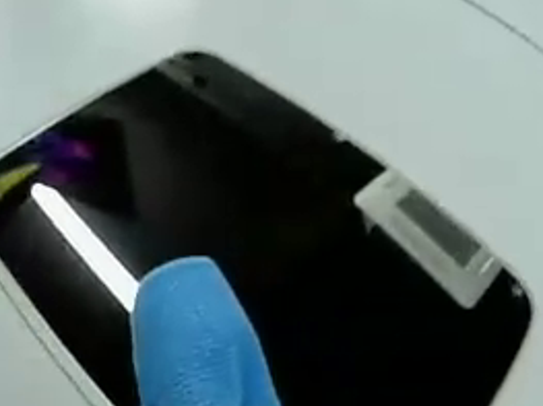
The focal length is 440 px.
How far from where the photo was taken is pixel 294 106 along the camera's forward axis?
0.225 meters

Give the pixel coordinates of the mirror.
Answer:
[323, 279]

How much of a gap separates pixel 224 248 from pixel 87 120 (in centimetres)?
9.8

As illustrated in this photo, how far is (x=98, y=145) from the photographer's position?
0.622 feet

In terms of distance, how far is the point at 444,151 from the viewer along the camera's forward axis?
23.0 centimetres

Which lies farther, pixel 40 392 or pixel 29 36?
pixel 29 36

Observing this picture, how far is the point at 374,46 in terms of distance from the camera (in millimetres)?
286

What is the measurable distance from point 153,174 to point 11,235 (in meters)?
0.066

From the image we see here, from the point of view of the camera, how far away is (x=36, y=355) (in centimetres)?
13.1

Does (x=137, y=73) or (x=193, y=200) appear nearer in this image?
(x=193, y=200)

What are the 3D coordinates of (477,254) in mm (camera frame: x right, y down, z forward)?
(97, 20, 186)

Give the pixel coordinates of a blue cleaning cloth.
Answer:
(203, 363)

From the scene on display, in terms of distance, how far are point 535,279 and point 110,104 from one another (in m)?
0.232

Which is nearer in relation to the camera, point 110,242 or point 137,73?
point 110,242

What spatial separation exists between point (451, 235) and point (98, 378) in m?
0.159

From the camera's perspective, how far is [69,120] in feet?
0.651

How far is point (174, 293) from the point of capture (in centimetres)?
12.6

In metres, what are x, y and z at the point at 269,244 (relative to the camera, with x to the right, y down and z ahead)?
(-0.001, 0.016, 0.170)

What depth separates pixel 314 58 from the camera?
26.3 centimetres
